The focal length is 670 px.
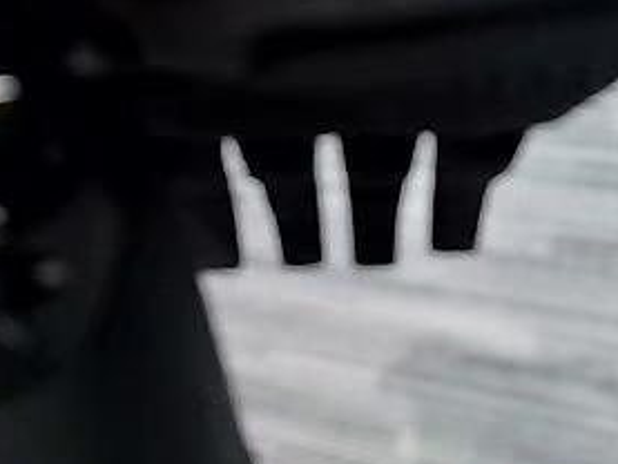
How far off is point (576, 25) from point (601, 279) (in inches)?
21.47

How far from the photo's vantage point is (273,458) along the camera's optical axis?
57.2cm

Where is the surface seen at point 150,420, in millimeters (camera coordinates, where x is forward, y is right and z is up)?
(66, -15, -18)

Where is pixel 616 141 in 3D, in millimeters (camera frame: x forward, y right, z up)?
(596, 282, 83)

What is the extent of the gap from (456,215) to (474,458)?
444mm

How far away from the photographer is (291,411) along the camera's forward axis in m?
0.585

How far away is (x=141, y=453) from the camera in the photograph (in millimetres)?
65

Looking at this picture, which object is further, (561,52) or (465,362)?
(465,362)

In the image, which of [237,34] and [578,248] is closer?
[237,34]

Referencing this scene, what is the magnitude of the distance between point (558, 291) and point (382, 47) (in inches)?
21.52

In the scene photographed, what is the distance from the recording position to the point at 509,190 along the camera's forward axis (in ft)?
1.990

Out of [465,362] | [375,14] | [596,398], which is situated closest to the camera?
[375,14]

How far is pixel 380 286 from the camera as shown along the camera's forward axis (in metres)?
0.605

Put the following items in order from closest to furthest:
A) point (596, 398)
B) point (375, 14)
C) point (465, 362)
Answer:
point (375, 14) < point (596, 398) < point (465, 362)

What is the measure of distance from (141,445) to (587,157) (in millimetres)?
605

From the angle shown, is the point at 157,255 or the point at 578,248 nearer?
the point at 157,255

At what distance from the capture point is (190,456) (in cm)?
7.0

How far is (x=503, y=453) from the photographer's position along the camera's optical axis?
519mm

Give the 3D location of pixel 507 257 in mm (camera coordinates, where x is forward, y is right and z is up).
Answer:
(582, 177, -24)

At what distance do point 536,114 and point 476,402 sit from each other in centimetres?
50.8

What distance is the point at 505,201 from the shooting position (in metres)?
0.604

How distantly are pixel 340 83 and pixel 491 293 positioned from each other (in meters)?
0.539

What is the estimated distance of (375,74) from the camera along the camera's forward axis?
0.061 meters
